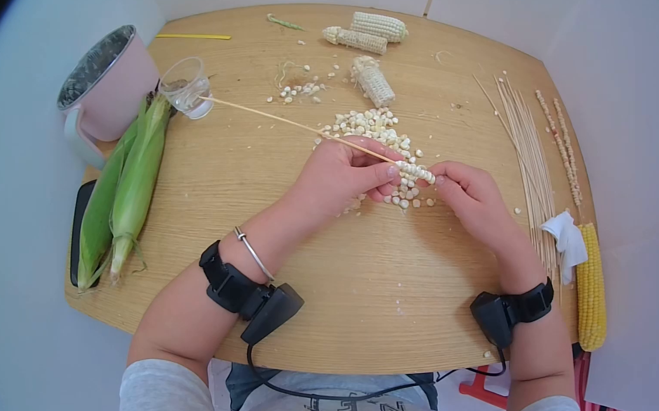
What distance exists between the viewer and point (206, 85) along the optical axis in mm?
326

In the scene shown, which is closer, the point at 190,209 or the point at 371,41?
the point at 190,209

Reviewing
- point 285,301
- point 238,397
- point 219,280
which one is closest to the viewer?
point 219,280

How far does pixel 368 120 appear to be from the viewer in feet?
1.088

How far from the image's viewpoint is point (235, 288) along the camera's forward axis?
21.7 centimetres

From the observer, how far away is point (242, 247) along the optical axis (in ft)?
0.722

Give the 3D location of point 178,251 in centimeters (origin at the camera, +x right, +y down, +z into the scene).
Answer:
(-18.6, 5.3, 28.7)

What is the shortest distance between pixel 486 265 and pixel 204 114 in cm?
43.6

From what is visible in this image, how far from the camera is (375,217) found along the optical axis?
0.990 feet

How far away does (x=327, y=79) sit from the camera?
36.4cm

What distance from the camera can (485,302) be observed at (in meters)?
0.240

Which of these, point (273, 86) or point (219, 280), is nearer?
point (219, 280)

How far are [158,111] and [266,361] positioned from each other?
0.362 m

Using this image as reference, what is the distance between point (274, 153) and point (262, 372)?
0.333 metres

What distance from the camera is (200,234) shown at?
0.296m

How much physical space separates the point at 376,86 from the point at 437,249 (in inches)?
8.77

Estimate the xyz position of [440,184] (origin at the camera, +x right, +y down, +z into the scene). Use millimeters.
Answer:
(114, -23, 258)

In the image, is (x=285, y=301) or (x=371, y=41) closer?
(x=285, y=301)

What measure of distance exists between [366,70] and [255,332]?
1.140 feet

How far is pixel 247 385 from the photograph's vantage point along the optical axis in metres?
0.348

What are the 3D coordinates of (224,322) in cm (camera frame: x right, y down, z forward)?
(-10.2, 10.8, 22.3)

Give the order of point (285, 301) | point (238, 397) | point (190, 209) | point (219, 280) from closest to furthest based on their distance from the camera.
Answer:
point (219, 280)
point (285, 301)
point (190, 209)
point (238, 397)

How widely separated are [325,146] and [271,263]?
0.114 m
